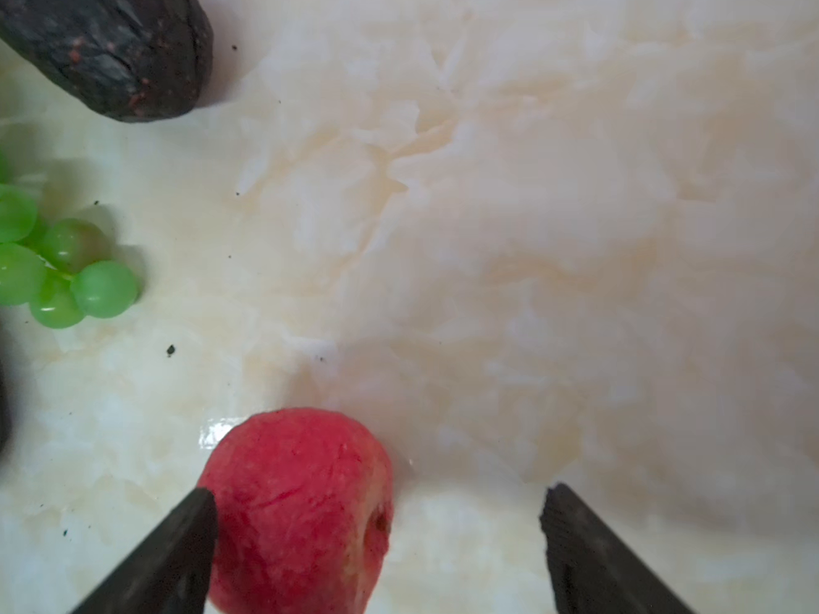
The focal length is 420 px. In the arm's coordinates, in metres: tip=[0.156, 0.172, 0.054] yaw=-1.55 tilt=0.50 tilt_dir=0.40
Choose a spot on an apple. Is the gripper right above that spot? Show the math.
Apple: pixel (295, 477)
Going straight down, the gripper lands at: (383, 476)
Error right in the picture ≈ -0.018 m
Error up in the picture ≈ 0.005 m
Picture right, in the arm's axes = (cos(yaw), sin(yaw)) = (cos(-1.55), sin(-1.55)) = (0.021, -1.000)
Picture up, in the arm's axes = (-sin(yaw), cos(yaw)) = (1.000, 0.021)
Move = error right × picture right + error up × picture up = -0.018 × (0.021, -1.000) + 0.005 × (1.000, 0.021) = (0.005, 0.018) m
Goal = tip + move = (0.156, 0.172) + (0.005, 0.018) = (0.161, 0.190) m
Distance to move = √(0.005² + 0.018²) = 0.019 m
Lined up (within 0.02 m)? 0.019 < 0.02, so yes
